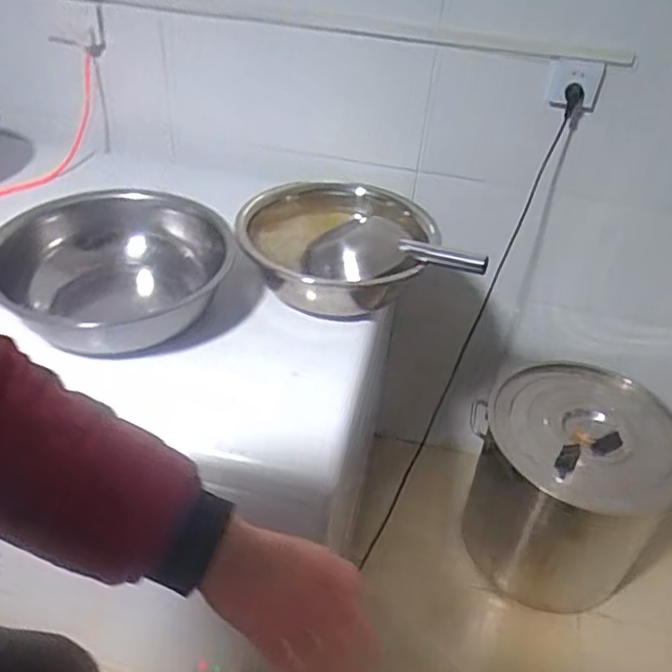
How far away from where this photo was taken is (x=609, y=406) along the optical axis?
1502mm

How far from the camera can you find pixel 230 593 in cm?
50.2

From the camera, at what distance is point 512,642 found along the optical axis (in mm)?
1637

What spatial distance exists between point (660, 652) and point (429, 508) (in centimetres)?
65.5

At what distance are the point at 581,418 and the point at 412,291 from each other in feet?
1.639

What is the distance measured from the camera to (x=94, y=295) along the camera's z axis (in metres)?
1.134

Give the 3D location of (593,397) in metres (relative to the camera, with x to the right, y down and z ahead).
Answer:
(0.615, 0.146, 1.535)

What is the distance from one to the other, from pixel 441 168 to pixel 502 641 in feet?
3.888

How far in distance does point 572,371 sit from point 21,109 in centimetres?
144.1

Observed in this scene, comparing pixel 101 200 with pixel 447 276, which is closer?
pixel 101 200

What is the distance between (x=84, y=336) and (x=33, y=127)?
2.566 feet

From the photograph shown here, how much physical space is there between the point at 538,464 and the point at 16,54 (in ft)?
4.768

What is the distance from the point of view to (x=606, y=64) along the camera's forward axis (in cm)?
112.5

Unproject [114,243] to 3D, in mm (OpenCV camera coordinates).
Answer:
(-372, -154, 1079)

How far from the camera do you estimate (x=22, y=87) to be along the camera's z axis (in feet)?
4.690

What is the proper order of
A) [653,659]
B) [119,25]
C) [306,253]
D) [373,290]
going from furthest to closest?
[653,659] > [119,25] > [306,253] > [373,290]

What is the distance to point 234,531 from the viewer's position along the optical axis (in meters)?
0.507

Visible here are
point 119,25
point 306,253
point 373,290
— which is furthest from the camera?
point 119,25

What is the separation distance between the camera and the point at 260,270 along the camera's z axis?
103.8 cm

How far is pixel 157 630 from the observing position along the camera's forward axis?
3.946 ft

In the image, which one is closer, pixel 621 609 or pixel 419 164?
pixel 419 164

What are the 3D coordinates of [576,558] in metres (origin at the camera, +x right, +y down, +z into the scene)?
(0.632, 0.585, 1.693)

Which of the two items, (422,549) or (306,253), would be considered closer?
(306,253)
